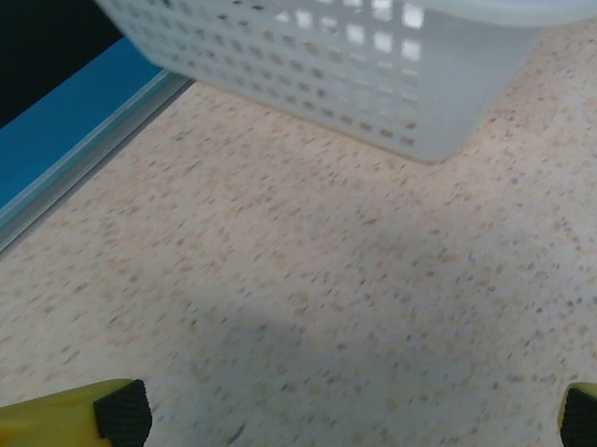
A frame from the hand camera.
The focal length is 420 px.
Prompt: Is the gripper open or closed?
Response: Open

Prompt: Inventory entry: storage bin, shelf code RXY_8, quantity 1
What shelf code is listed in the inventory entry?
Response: RXY_8

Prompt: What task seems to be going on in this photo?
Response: The gripper seems to be moving over a speckled surface near a white container, but the exact task isn't clear.

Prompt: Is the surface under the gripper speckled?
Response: Yes, it is.

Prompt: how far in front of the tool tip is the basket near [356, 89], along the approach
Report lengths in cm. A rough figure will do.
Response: 12 centimeters

